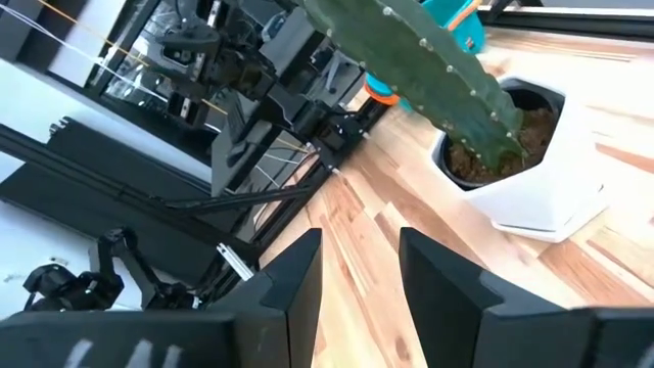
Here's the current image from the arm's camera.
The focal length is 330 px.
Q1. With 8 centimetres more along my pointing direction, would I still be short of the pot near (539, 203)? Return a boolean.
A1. true

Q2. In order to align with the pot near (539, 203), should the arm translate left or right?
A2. right

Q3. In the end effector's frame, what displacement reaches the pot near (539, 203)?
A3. 17.8 centimetres right, 6.7 centimetres down, 18.2 centimetres forward

